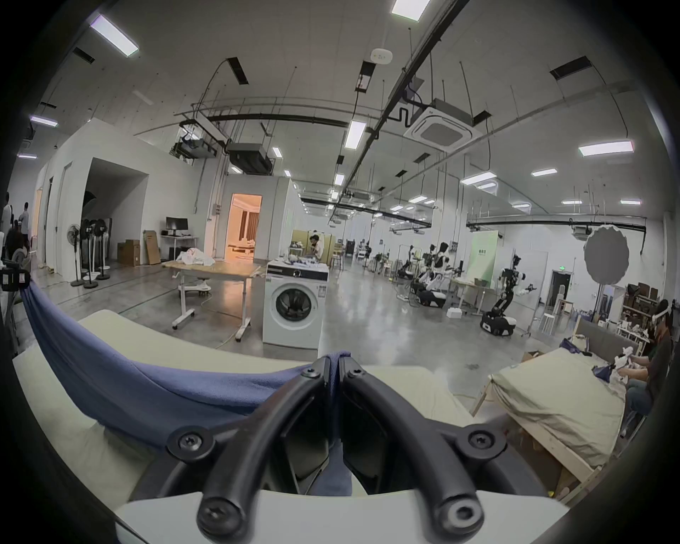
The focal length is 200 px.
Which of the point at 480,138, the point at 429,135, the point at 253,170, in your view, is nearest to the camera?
the point at 429,135

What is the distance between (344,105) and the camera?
13.033 ft

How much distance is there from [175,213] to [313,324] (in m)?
5.886

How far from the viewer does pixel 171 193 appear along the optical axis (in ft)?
13.804

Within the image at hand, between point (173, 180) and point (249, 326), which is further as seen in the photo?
point (173, 180)

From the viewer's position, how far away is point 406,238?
8026 mm

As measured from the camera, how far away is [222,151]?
510.5 centimetres

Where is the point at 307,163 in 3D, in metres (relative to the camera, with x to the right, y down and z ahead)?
(-1.441, -4.869, 8.048)

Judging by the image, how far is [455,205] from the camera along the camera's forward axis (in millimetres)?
6130

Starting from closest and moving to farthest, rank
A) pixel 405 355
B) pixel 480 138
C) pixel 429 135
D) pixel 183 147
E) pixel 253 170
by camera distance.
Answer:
pixel 405 355, pixel 429 135, pixel 480 138, pixel 183 147, pixel 253 170

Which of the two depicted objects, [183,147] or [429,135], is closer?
[429,135]

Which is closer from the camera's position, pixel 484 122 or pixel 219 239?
pixel 484 122

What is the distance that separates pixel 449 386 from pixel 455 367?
1.486ft

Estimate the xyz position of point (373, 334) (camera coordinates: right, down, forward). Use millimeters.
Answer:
(449, 845, 2623)

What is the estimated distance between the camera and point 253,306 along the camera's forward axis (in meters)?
2.887

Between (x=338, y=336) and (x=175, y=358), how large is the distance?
6.454ft

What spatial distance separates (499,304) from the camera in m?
3.054

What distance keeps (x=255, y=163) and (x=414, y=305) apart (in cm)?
586.7

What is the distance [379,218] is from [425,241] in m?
2.227

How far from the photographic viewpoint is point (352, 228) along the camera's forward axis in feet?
26.419

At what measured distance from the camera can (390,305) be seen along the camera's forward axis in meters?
4.218

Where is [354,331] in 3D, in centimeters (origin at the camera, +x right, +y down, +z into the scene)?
(19.0, 79.7, 265.2)

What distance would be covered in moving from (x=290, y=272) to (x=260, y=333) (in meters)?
0.870
